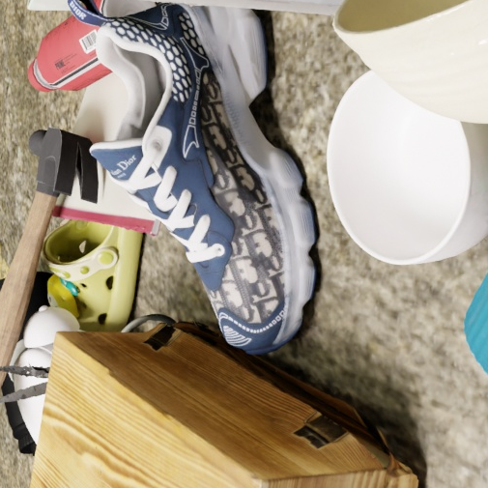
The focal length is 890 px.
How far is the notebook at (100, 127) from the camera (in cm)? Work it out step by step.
Edges: (112, 73), (112, 225)
True size ≈ 13.2 cm
Size in the image = 225 − 73 = 152 px
Depth = focal length × true size / size in the image = 890 × 13.2 / 152 = 77.3 cm
